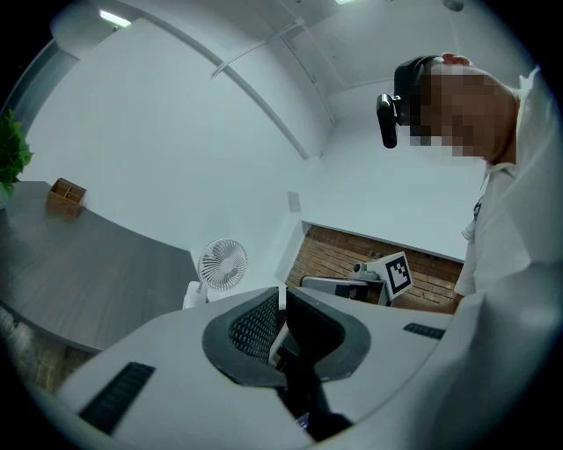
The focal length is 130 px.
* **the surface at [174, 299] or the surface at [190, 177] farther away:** The surface at [190, 177]
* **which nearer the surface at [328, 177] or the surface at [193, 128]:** The surface at [193, 128]
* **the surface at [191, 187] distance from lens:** 803 mm
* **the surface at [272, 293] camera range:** 96 mm
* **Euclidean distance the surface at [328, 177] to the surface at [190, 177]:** 1371 mm
